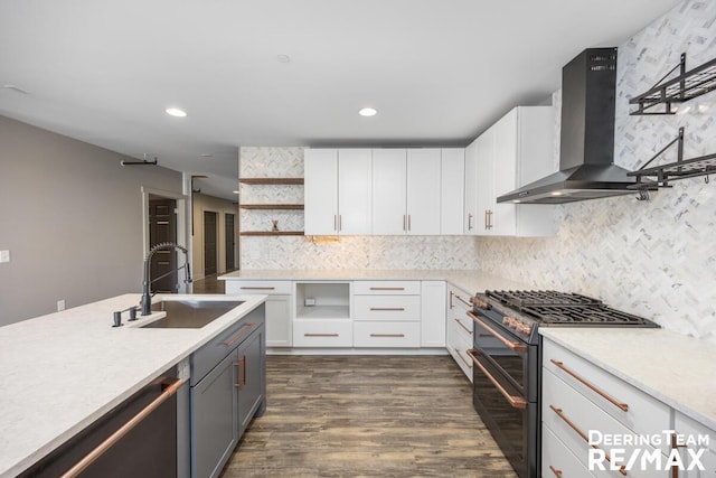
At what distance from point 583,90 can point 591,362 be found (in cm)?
160

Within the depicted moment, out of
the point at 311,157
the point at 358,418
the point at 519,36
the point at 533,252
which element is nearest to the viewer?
the point at 519,36

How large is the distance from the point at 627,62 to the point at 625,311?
4.80ft

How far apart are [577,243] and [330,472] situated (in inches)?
88.8

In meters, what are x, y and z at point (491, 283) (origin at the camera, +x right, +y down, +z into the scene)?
(1.31, 0.44, 2.95)

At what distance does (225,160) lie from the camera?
472cm

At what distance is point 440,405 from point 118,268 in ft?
15.9

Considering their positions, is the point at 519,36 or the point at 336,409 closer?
the point at 519,36

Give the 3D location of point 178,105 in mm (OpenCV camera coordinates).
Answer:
(-1577, -1169, 2637)

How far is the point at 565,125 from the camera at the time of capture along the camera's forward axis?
1985 millimetres

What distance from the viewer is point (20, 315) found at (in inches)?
127

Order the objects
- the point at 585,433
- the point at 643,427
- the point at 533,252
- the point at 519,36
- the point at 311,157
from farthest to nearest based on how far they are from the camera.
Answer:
1. the point at 311,157
2. the point at 533,252
3. the point at 519,36
4. the point at 585,433
5. the point at 643,427

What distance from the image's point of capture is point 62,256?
12.0ft

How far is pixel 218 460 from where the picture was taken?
159cm

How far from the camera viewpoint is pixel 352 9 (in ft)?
4.84

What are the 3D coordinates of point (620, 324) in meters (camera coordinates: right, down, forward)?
(1.35, 0.44, 1.55)

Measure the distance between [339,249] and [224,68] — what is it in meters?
2.43

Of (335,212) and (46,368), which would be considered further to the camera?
(335,212)

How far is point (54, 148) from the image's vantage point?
3549 millimetres

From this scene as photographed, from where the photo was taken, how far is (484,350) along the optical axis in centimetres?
211

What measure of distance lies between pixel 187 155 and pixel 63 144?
1.32m

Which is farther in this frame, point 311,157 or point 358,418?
point 311,157

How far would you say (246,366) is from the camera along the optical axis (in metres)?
1.95
